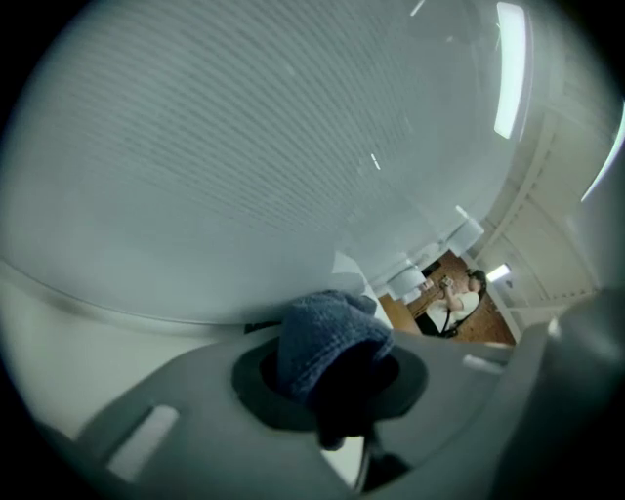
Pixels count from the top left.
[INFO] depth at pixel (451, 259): 3.25 m
